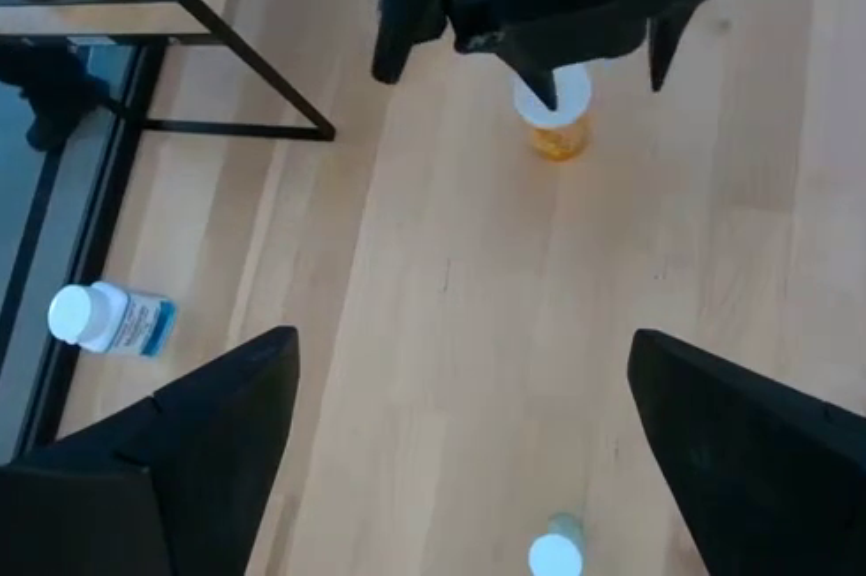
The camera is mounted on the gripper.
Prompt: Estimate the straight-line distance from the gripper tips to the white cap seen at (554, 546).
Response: 0.232 meters in a straight line.

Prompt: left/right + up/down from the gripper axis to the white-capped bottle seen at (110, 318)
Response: The gripper should go 0.231 meters to the left and 0.124 meters down.

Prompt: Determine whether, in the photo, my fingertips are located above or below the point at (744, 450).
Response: In the photo, the fingertips are above the point at (744, 450).

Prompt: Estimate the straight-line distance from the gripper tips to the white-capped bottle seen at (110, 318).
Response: 0.383 meters in a straight line.

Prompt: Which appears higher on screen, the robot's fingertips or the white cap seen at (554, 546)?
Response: In the shot, the robot's fingertips appear higher than the white cap seen at (554, 546).

